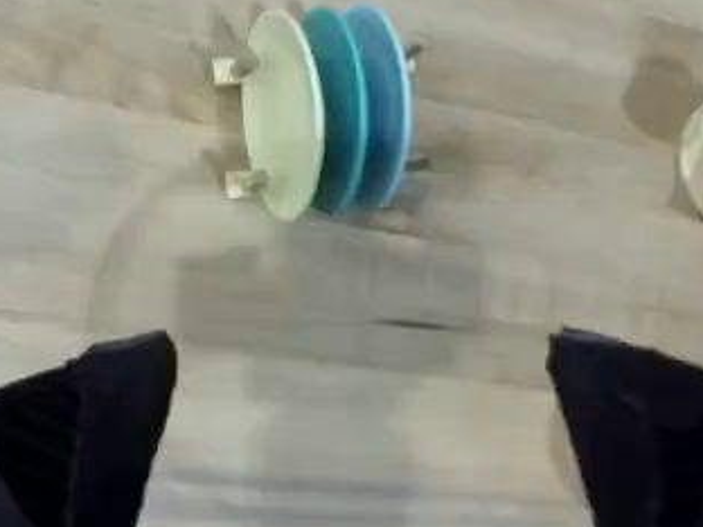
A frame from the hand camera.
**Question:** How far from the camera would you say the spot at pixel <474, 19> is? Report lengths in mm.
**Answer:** Around 550 millimeters.

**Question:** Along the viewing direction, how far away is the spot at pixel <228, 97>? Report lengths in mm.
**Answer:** The camera is 512 millimeters from the spot at pixel <228, 97>.

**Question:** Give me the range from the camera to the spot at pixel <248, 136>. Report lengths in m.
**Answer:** It's about 0.504 meters away.

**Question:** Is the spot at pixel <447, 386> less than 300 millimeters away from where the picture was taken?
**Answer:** No.

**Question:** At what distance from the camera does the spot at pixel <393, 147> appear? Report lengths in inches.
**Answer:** 16.5 inches from the camera.

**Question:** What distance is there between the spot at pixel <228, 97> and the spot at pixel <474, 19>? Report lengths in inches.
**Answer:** Looks like 6.8 inches.

